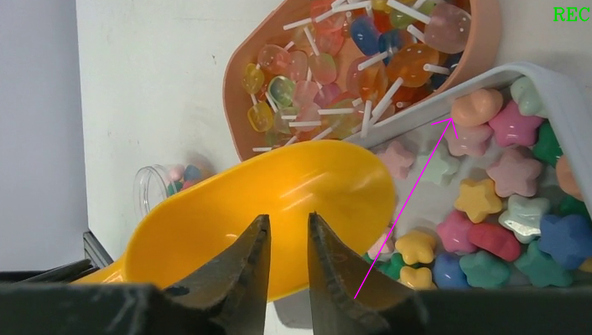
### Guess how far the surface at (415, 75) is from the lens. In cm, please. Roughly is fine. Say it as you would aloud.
Sixteen centimetres.

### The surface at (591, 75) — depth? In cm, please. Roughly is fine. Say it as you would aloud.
Sixteen centimetres.

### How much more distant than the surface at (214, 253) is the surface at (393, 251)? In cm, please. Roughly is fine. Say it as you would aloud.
Seven centimetres.

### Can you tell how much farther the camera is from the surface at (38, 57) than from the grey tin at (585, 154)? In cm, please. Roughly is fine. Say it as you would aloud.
Fifty-six centimetres.

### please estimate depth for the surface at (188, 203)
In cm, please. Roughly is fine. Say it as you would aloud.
Sixteen centimetres.

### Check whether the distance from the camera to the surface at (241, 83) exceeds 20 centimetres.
Yes.

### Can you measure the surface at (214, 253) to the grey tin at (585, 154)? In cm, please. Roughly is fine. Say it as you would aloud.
Fifteen centimetres.

